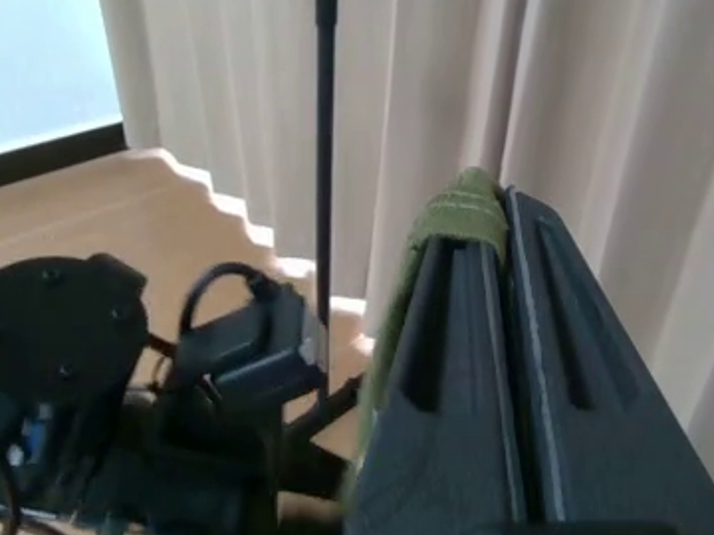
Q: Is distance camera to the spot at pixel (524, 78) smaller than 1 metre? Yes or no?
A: Yes.
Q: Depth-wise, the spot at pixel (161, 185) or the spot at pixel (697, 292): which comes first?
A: The spot at pixel (697, 292).
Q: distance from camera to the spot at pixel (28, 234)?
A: 1.80 metres.
